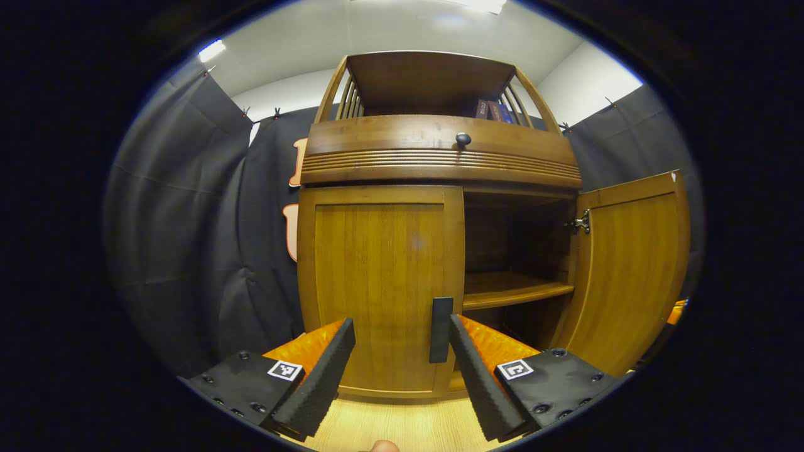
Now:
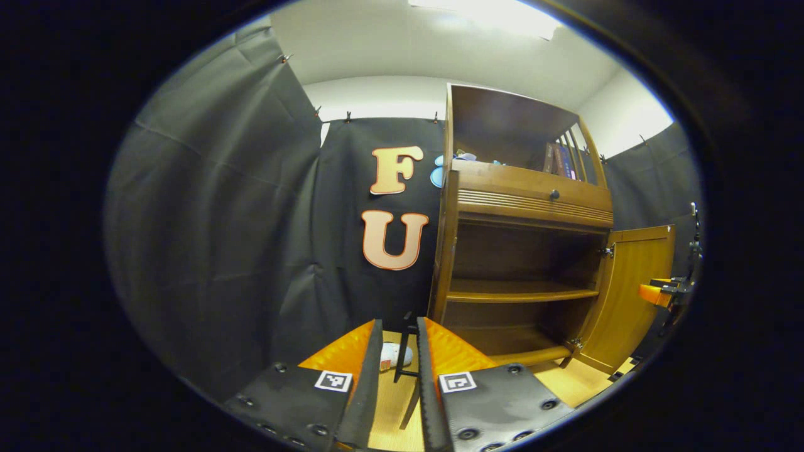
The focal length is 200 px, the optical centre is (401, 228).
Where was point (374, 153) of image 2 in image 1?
[295, 144]
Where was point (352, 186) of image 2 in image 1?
[276, 182]
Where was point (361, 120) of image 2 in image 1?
[288, 114]
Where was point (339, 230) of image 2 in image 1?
[265, 229]
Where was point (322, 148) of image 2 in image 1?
[250, 148]
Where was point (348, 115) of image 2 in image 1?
[276, 112]
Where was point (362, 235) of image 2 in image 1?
[285, 232]
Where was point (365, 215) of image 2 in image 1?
[286, 210]
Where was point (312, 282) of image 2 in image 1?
[245, 286]
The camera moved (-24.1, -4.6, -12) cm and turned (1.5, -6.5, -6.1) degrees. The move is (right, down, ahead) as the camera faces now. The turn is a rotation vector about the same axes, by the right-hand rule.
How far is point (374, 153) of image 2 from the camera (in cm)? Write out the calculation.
Same point in image 1: (295, 144)
Lens distortion: too large to triangulate
Depth by eye ≈ 103.3 cm
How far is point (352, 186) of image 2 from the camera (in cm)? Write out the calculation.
Same point in image 1: (276, 182)
Lens distortion: too large to triangulate
Depth by eye ≈ 102.8 cm
